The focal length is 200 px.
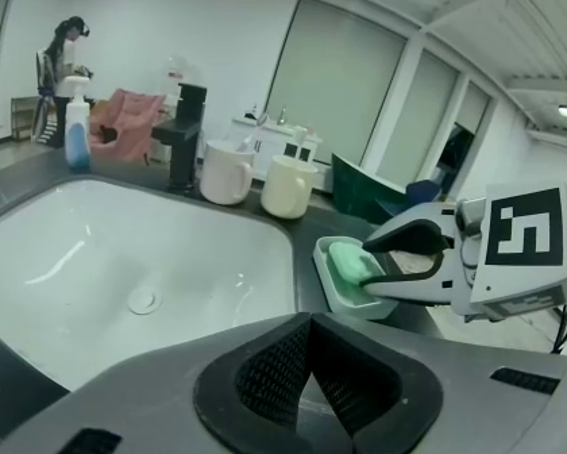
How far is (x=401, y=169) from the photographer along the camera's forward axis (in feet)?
9.02

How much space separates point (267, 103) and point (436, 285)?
9.264 ft

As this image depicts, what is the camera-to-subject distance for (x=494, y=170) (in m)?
2.45

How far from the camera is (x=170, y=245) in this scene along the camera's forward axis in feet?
1.11

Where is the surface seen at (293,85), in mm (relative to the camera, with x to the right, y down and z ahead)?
(95, -1810, 2285)

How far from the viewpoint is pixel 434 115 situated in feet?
7.51

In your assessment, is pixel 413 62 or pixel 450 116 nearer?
pixel 413 62

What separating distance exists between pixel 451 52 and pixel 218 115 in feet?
11.18

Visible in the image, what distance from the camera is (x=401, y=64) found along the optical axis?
6.426 ft

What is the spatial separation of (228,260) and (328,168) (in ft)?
8.62

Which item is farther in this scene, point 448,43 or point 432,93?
point 432,93

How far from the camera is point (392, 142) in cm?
255.3

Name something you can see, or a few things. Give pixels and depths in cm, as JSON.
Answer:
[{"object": "soap", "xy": [350, 262], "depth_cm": 22.5}]

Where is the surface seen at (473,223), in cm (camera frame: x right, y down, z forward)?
(14.2, 0.0, 11.7)

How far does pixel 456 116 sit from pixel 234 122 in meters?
3.30

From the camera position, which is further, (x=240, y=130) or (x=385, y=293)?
(x=240, y=130)

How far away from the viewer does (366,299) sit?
0.22 meters

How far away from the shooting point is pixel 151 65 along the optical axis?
6.647 feet
